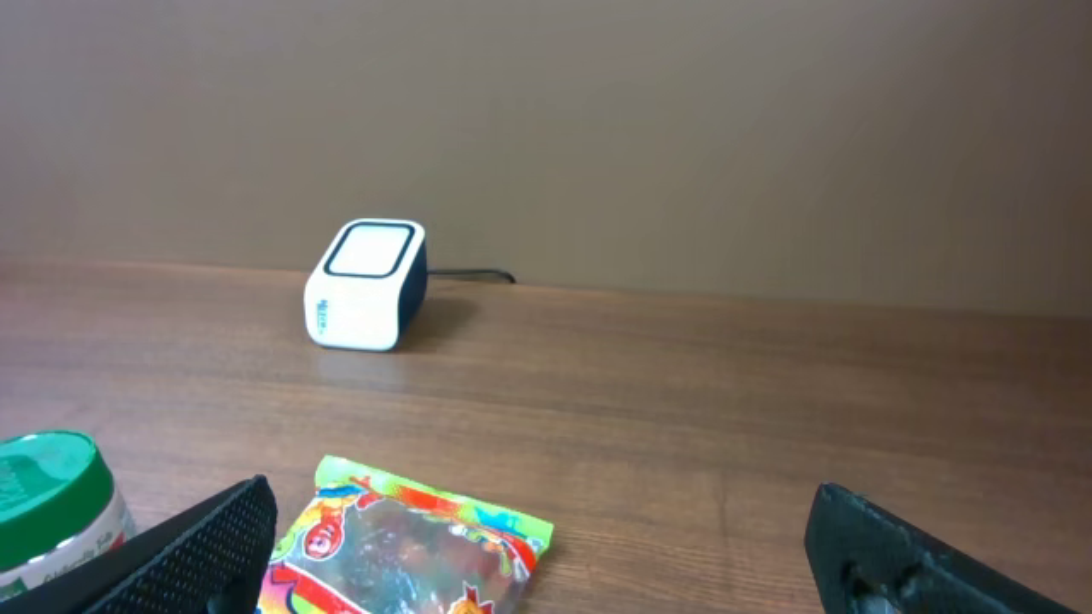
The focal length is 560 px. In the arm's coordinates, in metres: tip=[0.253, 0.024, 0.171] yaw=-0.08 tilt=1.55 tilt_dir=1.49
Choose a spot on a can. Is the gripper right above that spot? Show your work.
Can: pixel (65, 521)
Where the gripper would land: below the image
Gap right in the image ≈ -0.205 m
Gap up in the image ≈ 0.101 m
Image right, in the arm's axes = (cos(yaw), sin(yaw)) = (cos(-0.08), sin(-0.08)) = (0.997, -0.080)
Image up, in the arm's axes = (-sin(yaw), cos(yaw)) = (0.080, 0.997)
Move = gap right × image right + gap up × image up = -0.205 × (0.997, -0.080) + 0.101 × (0.080, 0.997) = (-0.196, 0.117) m
New position = tip + move = (0.253, 0.024) + (-0.196, 0.117) = (0.057, 0.141) m
Distance to move = √((-0.196)² + 0.117²) = 0.228 m
Lined up (within 0.02 m)? 0.228 ≥ 0.02, so no
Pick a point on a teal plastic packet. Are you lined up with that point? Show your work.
Teal plastic packet: pixel (396, 546)
Where the gripper would land: below the image
Gap right in the image ≈ -0.066 m
Gap up in the image ≈ 0.111 m
Image right, in the arm's axes = (cos(yaw), sin(yaw)) = (cos(-0.08), sin(-0.08)) = (0.997, -0.080)
Image up, in the arm's axes = (-sin(yaw), cos(yaw)) = (0.080, 0.997)
Move = gap right × image right + gap up × image up = -0.066 × (0.997, -0.080) + 0.111 × (0.080, 0.997) = (-0.057, 0.116) m
New position = tip + move = (0.253, 0.024) + (-0.057, 0.116) = (0.196, 0.140) m
Distance to move = √((-0.057)² + 0.116²) = 0.129 m
Lined up (within 0.02 m)? 0.129 ≥ 0.02, so no
